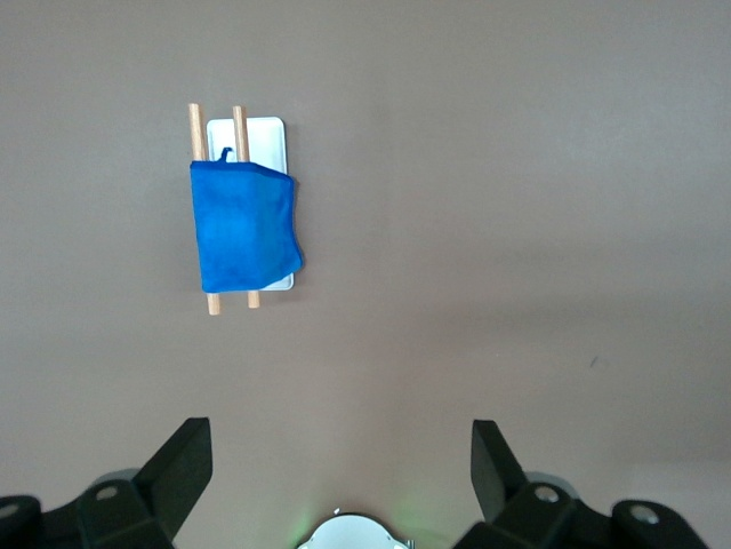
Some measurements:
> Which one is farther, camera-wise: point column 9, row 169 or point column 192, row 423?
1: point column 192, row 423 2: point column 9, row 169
2
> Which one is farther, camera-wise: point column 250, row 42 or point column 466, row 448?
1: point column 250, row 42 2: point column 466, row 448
2
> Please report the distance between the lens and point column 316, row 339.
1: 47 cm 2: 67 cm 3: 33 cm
2
